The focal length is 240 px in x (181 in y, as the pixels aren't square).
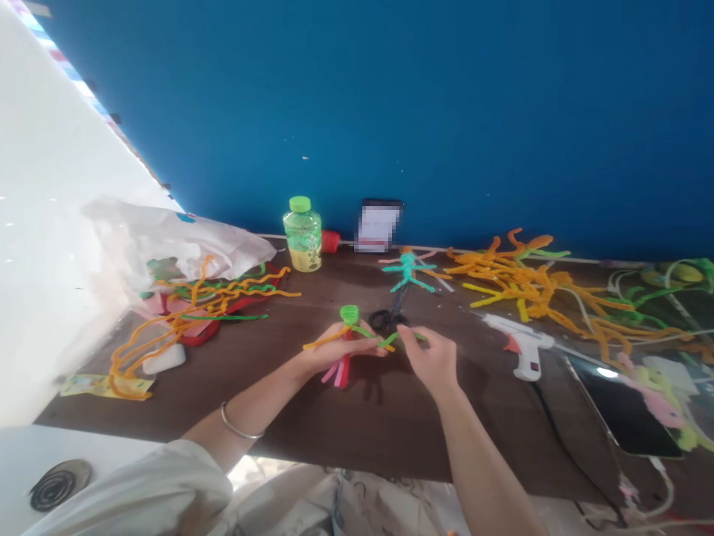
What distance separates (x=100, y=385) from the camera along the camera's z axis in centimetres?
30.2

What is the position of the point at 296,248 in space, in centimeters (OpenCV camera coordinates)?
(-10.9, -4.8, 40.5)

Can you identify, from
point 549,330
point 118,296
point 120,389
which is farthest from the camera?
point 549,330

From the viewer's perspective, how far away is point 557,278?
54.5 cm

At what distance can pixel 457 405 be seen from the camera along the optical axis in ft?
1.001

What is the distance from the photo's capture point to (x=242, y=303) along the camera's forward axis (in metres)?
0.417

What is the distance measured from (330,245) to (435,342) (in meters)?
0.305

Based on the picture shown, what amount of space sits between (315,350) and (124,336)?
33.3 cm

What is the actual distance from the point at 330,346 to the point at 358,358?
0.089 meters

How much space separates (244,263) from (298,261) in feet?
0.353

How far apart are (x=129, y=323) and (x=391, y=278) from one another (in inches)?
19.71

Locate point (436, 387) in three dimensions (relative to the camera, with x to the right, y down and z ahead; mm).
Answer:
(97, 198, 315)

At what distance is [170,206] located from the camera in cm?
45.2

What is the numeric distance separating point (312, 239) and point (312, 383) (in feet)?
0.989

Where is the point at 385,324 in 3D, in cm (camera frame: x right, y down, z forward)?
(4.7, 13.3, 43.3)

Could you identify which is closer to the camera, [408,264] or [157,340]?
[157,340]

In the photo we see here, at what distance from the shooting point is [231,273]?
438 millimetres

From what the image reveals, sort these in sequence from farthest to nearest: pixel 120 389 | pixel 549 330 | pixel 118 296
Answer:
pixel 549 330 > pixel 118 296 > pixel 120 389

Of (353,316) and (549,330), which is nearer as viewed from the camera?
(353,316)

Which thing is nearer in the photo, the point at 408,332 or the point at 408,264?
the point at 408,332

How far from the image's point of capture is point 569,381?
406 millimetres

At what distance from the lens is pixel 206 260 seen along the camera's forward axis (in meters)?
0.410

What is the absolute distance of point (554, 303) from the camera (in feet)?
1.728
